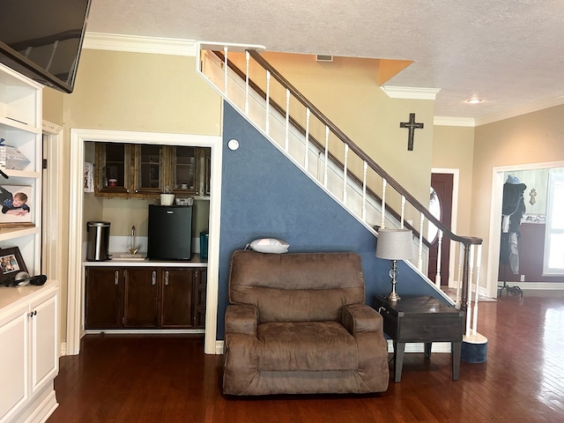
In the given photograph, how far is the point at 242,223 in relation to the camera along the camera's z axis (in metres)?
4.04

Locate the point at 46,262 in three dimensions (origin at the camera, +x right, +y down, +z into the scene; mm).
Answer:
(-2044, 439, 3770)

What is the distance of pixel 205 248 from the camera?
4.67 m

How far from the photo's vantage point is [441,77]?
4.57 metres

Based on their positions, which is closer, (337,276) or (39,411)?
(39,411)

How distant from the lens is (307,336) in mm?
3238

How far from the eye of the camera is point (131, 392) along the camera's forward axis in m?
3.23

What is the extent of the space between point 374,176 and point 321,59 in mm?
1525

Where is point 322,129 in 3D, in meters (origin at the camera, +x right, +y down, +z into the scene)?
(0.48, -0.96, 5.09)

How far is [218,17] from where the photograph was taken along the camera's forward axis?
3.31 meters

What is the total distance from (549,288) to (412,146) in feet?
15.4

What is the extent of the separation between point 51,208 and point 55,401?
5.24ft

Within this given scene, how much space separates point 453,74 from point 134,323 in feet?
13.4

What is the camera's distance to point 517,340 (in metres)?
4.77

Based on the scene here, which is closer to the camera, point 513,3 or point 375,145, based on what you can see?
point 513,3

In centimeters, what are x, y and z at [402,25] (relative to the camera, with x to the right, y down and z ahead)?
(91, -141, 331)

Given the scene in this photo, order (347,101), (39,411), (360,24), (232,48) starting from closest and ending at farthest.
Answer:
(39,411)
(360,24)
(232,48)
(347,101)

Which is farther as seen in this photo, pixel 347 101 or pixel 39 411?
pixel 347 101

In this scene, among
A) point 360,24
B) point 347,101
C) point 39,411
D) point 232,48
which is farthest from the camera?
point 347,101

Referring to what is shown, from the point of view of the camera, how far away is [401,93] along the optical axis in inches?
201

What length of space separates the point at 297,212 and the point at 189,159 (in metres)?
1.46

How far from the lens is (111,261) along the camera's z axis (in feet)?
14.2

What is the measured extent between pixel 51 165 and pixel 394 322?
10.4 ft
